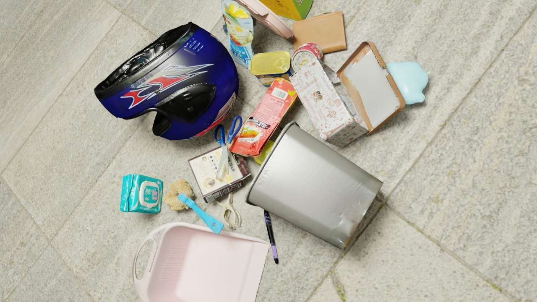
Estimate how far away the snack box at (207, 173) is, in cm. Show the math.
Endpoints: (196, 181), (245, 160)
Physical span: about 13.1 cm
Apparent span = sqrt((245 - 196)^2 + (181 - 160)^2) = 53 px
Focal length: about 380 px
Distance from the camera = focal length * physical span / apparent span = 380 * 13.1 / 53 = 93.9 cm
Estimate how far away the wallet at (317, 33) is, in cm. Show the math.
Endpoints: (293, 32), (345, 32)
Physical span: about 13.1 cm
Apparent span = 345 - 293 = 52 px
Distance from the camera = focal length * physical span / apparent span = 380 * 13.1 / 52 = 95.7 cm
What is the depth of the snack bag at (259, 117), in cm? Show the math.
Endpoints: (289, 82), (240, 155)
Physical span: about 21.0 cm
Apparent span = sqrt((289 - 240)^2 + (155 - 82)^2) = 88 px
Distance from the camera = focal length * physical span / apparent span = 380 * 21.0 / 88 = 90.7 cm
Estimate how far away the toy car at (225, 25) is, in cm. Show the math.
Endpoints: (222, 29), (255, 19)
Physical span: about 9.4 cm
Apparent span = sqrt((255 - 222)^2 + (29 - 19)^2) = 34 px
Distance from the camera = focal length * physical span / apparent span = 380 * 9.4 / 34 = 105.1 cm
